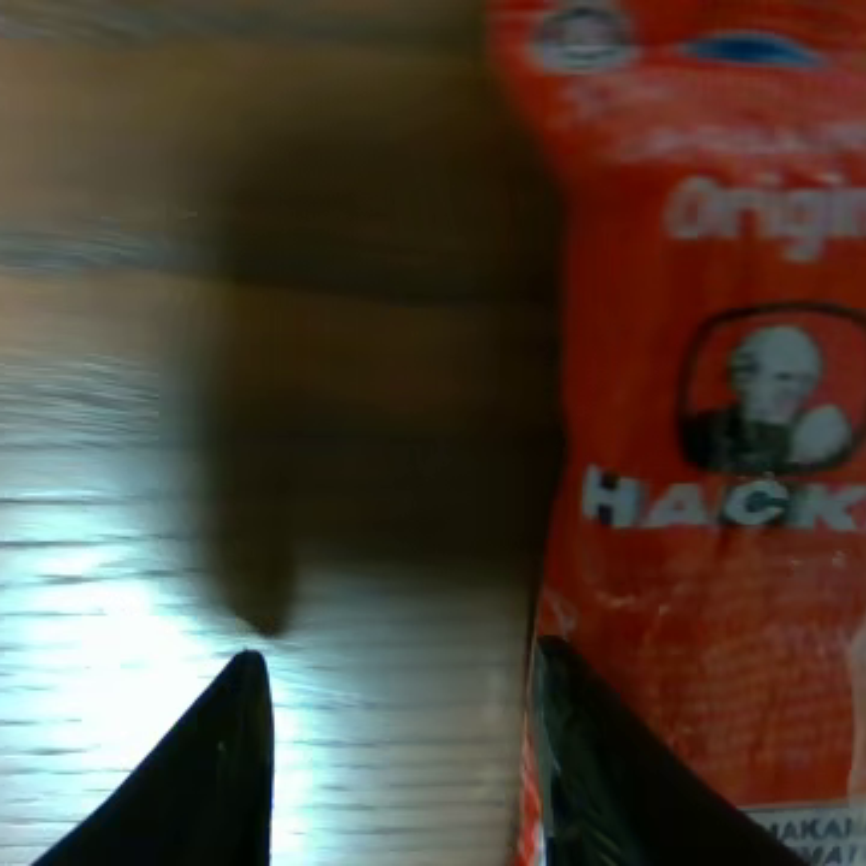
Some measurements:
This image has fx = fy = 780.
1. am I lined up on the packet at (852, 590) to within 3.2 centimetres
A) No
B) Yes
A)
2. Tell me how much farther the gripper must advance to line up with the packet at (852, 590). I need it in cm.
1.1 centimetres
